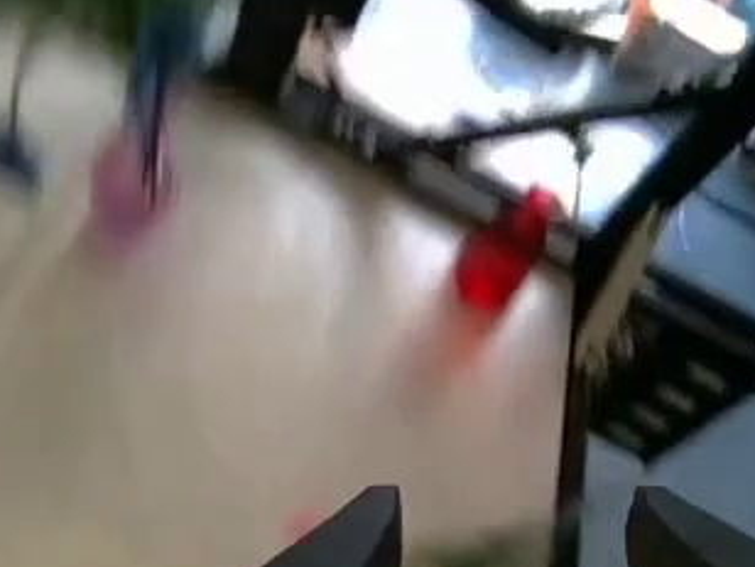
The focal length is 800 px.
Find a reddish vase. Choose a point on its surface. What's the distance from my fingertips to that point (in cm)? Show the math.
Where the fingertips would meet: pixel (492, 524), depth: about 11.0 cm
Reddish vase: pixel (501, 251), depth: about 68.1 cm
Ahead = object depth - fingertip depth = 68.1 - 11.0 = 57.1 cm
Right of the fingertips: about 6.0 cm
Down from the fingertips: about -13.4 cm
Distance = sqrt(ahead^2 + right^2 + down^2) = sqrt(57.1^2 + 6.0^2 + (-13.4)^2) = 59.0 cm
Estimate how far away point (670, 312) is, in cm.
80.6
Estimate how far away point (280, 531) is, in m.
0.494
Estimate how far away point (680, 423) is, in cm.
89.6
